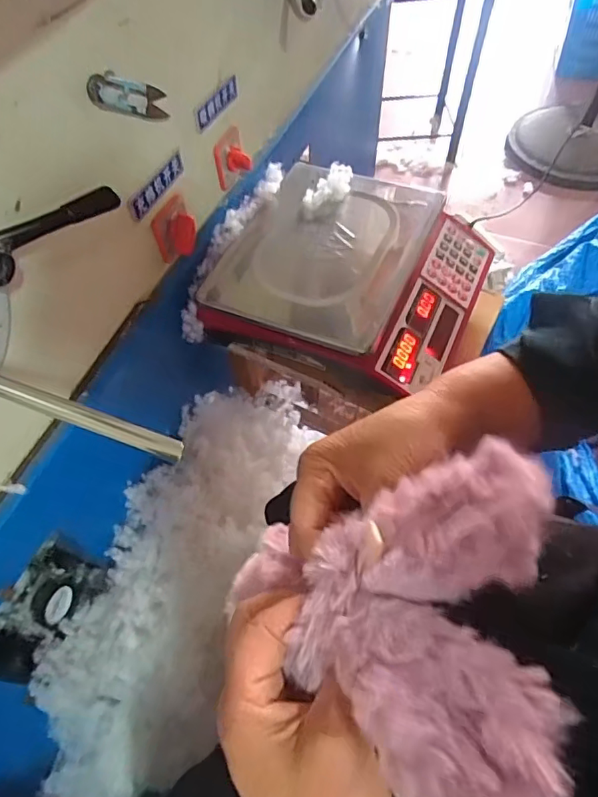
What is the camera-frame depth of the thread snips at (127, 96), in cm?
48.3
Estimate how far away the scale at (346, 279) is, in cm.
66.9
